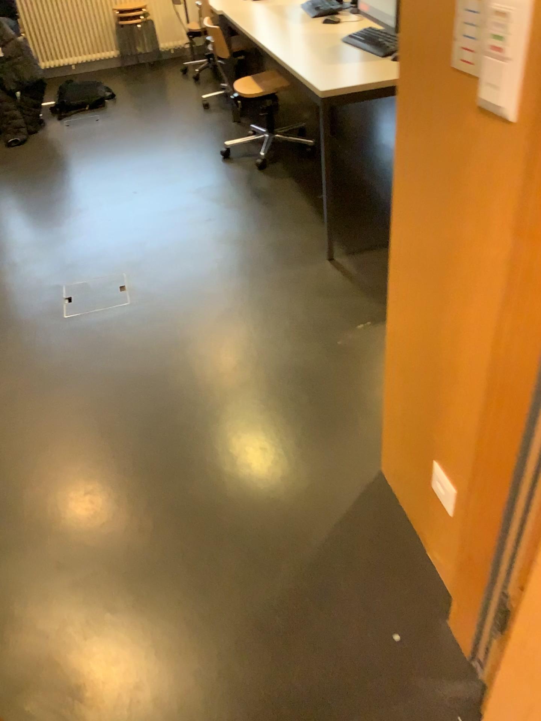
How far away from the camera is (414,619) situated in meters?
1.39

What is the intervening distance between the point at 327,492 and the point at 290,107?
11.2 ft

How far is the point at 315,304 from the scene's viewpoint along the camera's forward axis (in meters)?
2.47

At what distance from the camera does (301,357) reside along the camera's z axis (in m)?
2.20

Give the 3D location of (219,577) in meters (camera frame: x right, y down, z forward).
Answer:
(-0.13, 0.57, 1.52)

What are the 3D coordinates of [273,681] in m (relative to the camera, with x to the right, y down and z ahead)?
(0.01, 0.72, 1.31)

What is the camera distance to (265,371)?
2.15 metres

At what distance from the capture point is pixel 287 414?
198cm

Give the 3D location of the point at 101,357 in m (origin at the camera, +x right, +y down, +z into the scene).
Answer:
(-0.65, 0.02, 2.31)

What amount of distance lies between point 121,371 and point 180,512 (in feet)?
2.37

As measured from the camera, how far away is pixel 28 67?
14.8ft

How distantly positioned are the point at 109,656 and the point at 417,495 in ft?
2.70

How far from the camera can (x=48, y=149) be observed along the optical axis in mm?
4410

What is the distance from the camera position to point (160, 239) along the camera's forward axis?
3.05 meters

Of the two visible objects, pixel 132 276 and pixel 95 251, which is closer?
pixel 132 276

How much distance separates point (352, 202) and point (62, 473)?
2.07 meters

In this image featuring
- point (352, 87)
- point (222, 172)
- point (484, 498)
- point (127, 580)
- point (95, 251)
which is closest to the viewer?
point (484, 498)

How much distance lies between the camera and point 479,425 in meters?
1.00

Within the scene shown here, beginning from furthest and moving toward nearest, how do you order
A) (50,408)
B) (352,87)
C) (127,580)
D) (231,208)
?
(231,208), (352,87), (50,408), (127,580)

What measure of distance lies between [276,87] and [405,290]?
2859 mm

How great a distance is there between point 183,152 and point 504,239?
356 cm

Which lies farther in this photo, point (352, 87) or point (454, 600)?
point (352, 87)
